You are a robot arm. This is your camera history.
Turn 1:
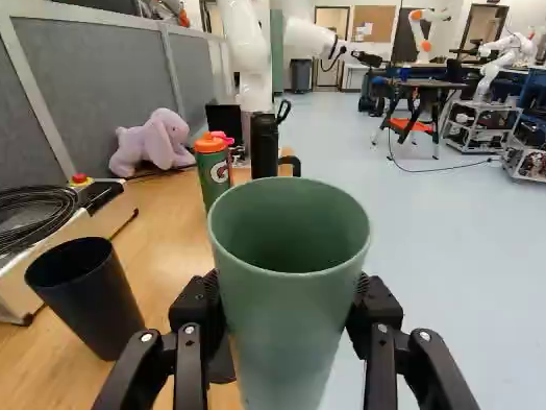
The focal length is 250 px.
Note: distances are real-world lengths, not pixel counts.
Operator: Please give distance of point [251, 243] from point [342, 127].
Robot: ~451.5 centimetres
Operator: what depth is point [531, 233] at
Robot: ~165.7 centimetres
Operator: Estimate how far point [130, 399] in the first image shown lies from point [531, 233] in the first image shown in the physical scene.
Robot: ~248.6 centimetres
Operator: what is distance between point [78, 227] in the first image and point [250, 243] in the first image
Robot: ~50.6 centimetres
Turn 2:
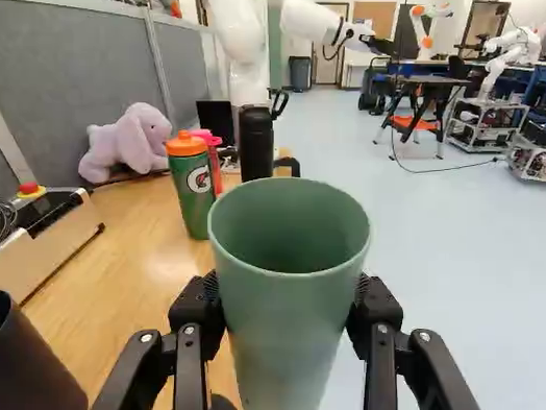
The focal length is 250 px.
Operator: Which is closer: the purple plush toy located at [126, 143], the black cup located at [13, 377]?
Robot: the black cup
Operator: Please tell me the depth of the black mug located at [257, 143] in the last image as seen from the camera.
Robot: ~52.1 centimetres
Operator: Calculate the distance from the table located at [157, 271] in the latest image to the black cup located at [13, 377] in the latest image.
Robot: ~26.7 centimetres
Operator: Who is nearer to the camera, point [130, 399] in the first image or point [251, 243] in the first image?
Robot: point [130, 399] in the first image
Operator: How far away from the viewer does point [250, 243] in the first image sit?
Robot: ~16.4 centimetres
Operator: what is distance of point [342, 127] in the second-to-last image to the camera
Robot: ~430.0 centimetres
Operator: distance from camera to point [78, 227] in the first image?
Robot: ~51.0 centimetres
